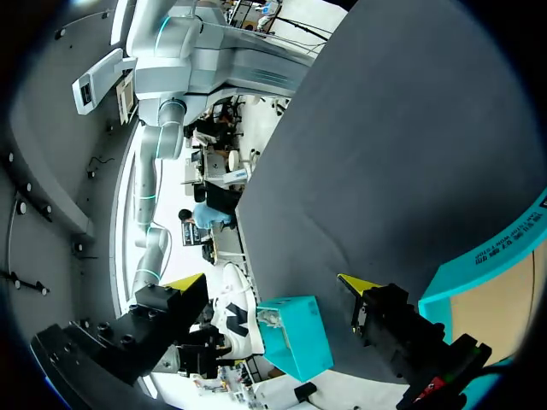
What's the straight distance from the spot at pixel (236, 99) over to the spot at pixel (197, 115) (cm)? 348.0
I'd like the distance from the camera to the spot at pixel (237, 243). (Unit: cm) 349.3
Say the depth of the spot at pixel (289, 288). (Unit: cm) 69.7
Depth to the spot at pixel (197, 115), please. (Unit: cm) 74.7
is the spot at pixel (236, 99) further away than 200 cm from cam Yes
